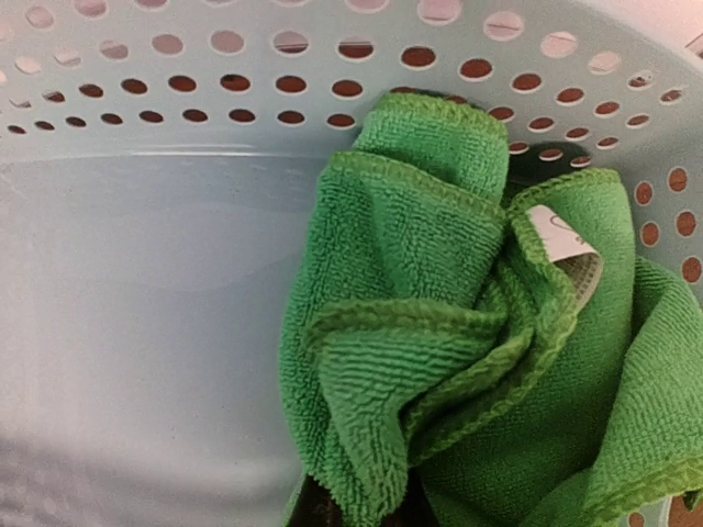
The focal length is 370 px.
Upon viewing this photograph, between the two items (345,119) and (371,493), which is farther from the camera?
(345,119)

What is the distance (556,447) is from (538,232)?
57 mm

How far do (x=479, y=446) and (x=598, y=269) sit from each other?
0.054m

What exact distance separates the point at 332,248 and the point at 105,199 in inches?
3.57

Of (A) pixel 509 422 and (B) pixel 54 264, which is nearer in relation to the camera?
(A) pixel 509 422

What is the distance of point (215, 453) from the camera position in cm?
10.6

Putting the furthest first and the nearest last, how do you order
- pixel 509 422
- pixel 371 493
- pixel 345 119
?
1. pixel 345 119
2. pixel 509 422
3. pixel 371 493

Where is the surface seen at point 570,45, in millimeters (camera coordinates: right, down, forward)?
(50, -51, 68)

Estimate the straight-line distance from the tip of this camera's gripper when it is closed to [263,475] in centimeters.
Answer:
4.0

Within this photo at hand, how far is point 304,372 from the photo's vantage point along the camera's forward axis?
75 millimetres

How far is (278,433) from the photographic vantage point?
0.110 meters

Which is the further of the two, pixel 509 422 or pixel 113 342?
pixel 113 342

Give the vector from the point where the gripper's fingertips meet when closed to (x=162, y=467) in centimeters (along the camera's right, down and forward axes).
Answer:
(-6.8, 1.6, 1.0)

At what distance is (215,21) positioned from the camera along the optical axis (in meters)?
0.065

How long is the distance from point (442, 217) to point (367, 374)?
0.037m

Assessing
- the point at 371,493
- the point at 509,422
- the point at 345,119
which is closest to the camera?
the point at 371,493

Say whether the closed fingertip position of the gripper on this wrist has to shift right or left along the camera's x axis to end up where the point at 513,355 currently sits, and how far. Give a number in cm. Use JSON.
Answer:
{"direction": "right", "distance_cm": 3.1}

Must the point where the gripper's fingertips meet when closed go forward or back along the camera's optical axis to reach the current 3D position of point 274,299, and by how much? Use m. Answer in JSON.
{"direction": "forward", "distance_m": 0.025}

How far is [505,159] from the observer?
0.290 feet

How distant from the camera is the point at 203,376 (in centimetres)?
10.9

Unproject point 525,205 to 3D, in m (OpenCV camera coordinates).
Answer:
(0.045, -0.015, 0.091)

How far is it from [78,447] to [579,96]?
0.199 m

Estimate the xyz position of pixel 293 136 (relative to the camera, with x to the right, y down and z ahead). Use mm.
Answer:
(-20, -40, 113)

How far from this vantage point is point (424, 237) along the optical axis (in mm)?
79

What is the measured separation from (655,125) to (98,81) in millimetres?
169

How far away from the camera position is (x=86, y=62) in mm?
69

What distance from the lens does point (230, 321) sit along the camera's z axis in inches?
4.46
